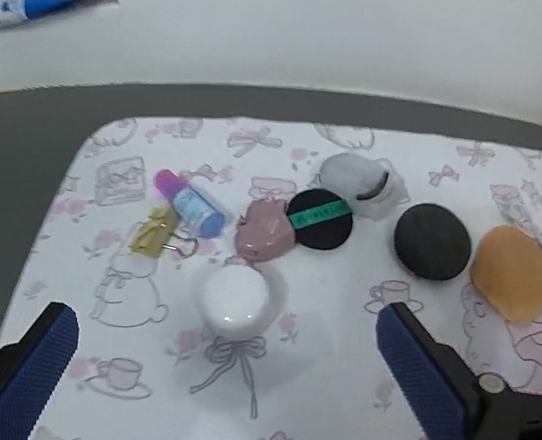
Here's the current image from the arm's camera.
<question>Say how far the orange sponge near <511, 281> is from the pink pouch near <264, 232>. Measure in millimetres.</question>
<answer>approximately 160 mm</answer>
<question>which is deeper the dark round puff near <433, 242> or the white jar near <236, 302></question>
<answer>the dark round puff</answer>
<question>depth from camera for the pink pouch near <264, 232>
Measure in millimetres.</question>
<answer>approximately 209 mm</answer>
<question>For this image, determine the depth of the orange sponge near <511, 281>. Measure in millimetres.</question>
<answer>approximately 195 mm</answer>
